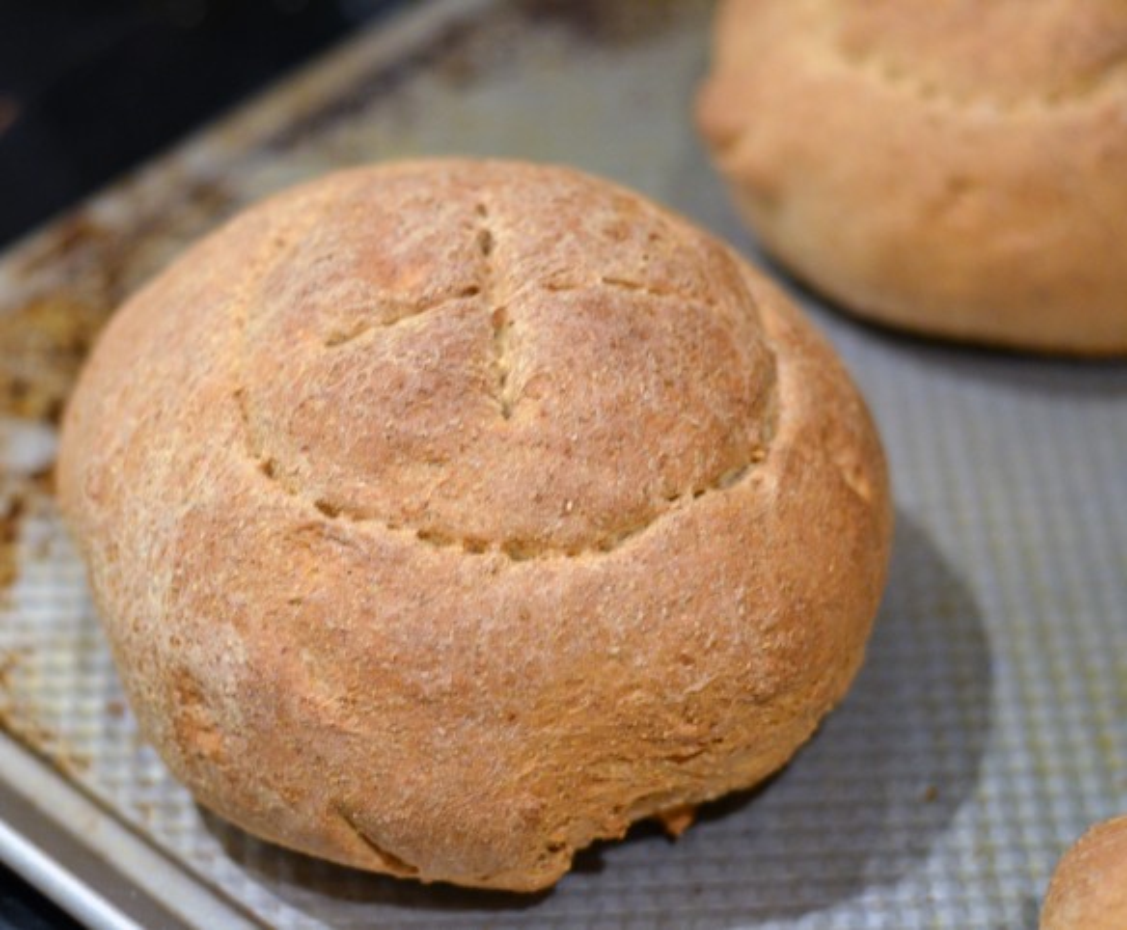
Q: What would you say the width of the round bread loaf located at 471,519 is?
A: About 13.5 centimeters.
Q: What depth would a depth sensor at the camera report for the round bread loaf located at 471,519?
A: Somewhere near 32.8 centimeters.
